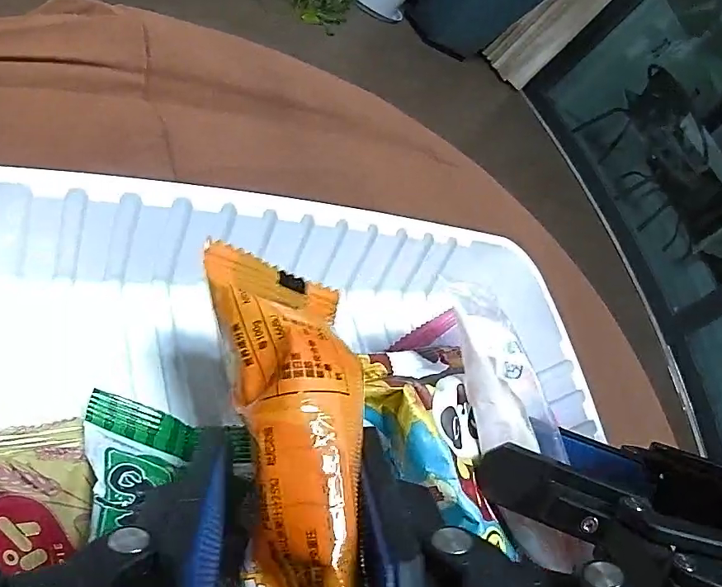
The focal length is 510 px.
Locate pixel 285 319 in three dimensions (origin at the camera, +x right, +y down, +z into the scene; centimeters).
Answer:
(-1.8, 0.6, 11.8)

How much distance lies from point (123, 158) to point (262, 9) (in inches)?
55.45

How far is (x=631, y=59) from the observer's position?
7.217 ft

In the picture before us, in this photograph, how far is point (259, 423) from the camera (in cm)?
10.1

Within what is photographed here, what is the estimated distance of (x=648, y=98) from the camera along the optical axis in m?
2.21

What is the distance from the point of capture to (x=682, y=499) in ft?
0.53

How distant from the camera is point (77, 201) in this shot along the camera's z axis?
0.445 ft

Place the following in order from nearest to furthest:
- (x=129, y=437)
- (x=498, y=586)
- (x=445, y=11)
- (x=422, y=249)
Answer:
(x=498, y=586), (x=129, y=437), (x=422, y=249), (x=445, y=11)

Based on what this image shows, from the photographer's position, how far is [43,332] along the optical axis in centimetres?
13.1

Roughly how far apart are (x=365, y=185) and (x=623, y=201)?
2.52 metres

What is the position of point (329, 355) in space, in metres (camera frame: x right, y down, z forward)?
(-0.007, 0.014, 0.113)

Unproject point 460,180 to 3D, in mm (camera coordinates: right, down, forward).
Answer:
(74, -82, 364)

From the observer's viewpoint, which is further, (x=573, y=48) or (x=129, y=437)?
(x=573, y=48)

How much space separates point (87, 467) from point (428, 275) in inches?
6.66

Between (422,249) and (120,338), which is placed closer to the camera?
(120,338)

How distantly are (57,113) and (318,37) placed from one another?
4.703ft

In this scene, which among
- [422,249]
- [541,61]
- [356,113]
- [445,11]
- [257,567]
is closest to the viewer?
[257,567]

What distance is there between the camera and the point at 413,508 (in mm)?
91

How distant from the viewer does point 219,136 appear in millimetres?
233

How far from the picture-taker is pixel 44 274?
13.6cm

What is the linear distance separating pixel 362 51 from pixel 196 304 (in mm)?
1603

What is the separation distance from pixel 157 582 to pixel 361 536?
4.1 cm

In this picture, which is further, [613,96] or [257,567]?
[613,96]
